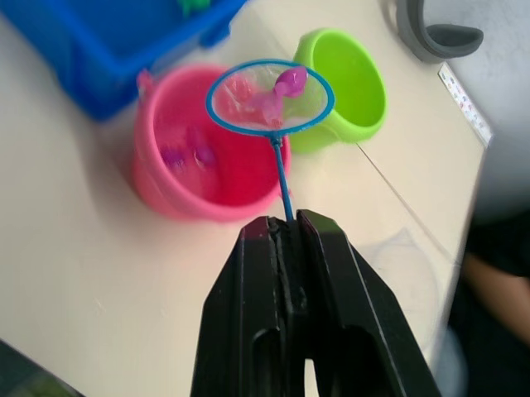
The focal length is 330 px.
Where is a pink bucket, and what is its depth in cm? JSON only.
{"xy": [233, 189], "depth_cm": 29.3}
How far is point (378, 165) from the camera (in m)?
0.480
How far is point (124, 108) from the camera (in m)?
0.284
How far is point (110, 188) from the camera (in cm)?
27.6
